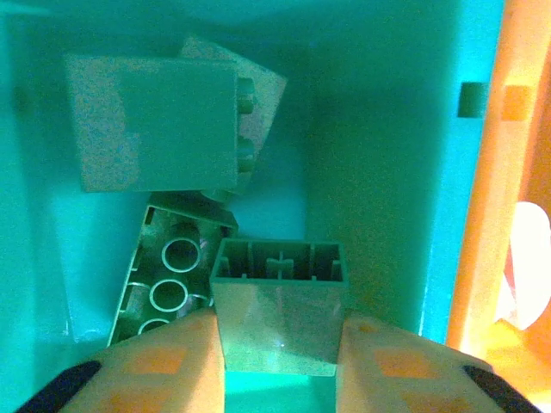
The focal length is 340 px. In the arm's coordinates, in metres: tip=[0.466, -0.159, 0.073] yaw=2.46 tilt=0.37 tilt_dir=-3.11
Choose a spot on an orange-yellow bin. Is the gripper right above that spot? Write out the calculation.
Orange-yellow bin: pixel (490, 215)
Spot straight below the gripper: (280, 329)
Error right in the picture ≈ 0.047 m
Error up in the picture ≈ 0.034 m
Picture right, in the arm's axes = (cos(yaw), sin(yaw)) = (cos(2.46), sin(2.46)) = (-0.777, 0.630)
Picture up, in the arm's axes = (-sin(yaw), cos(yaw)) = (-0.630, -0.777)
Move = error right × picture right + error up × picture up = 0.047 × (-0.777, 0.630) + 0.034 × (-0.630, -0.777) = (-0.058, 0.003) m
Target = tip + move = (0.466, -0.159) + (-0.058, 0.003) = (0.408, -0.156) m
Length of the move = √((-0.058)² + 0.003²) = 0.058 m
Lined up (within 0.02 m)? 0.058 ≥ 0.02, so no
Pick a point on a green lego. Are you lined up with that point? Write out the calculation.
Green lego: pixel (280, 301)
Spot straight below the gripper: (280, 329)
Error right in the picture ≈ -0.003 m
Error up in the picture ≈ 0.015 m
Picture right, in the arm's axes = (cos(yaw), sin(yaw)) = (cos(2.46), sin(2.46)) = (-0.777, 0.630)
Picture up, in the arm's axes = (-sin(yaw), cos(yaw)) = (-0.630, -0.777)
Move = error right × picture right + error up × picture up = -0.003 × (-0.777, 0.630) + 0.015 × (-0.630, -0.777) = (-0.007, -0.014) m
Target = tip + move = (0.466, -0.159) + (-0.007, -0.014) = (0.459, -0.173) m
Length of the move = √((-0.007)² + (-0.014)²) = 0.016 m
Lined up (within 0.02 m)? 0.016 < 0.02, so yes
